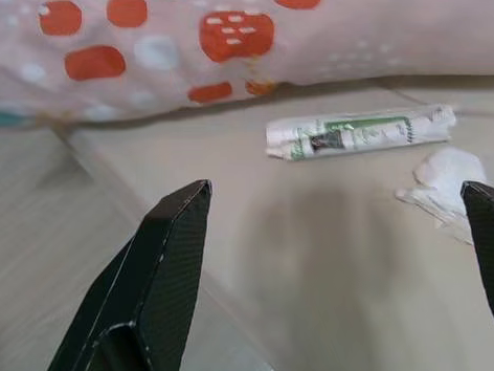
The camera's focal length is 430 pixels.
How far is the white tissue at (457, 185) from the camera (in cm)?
31.7
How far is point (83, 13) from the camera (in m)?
0.251
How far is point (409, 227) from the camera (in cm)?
28.8
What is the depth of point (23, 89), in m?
0.273
